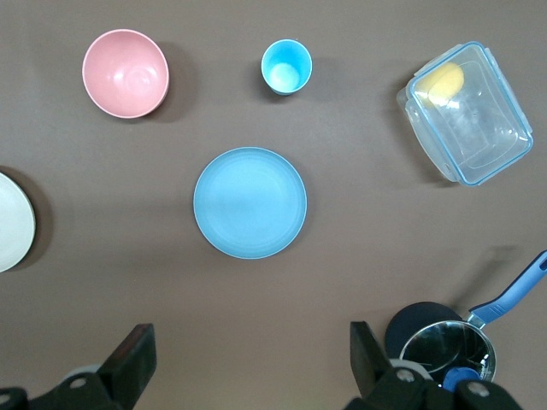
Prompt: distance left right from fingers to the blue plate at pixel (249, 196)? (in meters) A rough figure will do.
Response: 0.03 left

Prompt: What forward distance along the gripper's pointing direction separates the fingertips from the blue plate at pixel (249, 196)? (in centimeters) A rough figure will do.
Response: 44

